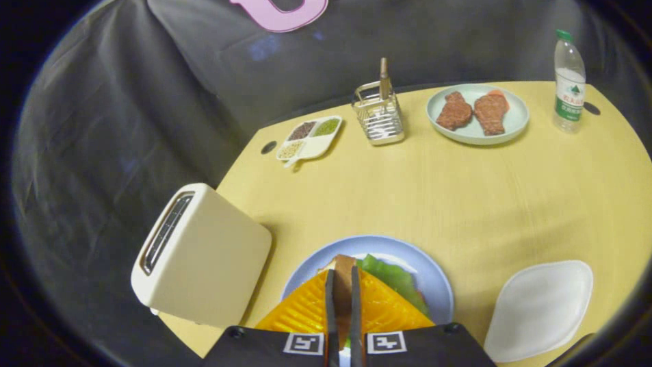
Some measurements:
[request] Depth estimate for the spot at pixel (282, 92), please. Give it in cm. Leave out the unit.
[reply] 71.3
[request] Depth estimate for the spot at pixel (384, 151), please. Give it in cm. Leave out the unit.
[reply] 41.5
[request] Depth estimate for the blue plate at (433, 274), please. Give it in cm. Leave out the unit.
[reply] 21.2
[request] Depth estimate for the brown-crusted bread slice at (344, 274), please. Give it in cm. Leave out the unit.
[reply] 13.2
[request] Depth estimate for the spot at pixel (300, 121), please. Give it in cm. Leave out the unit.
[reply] 67.2
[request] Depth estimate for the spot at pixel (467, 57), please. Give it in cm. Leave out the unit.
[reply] 43.1
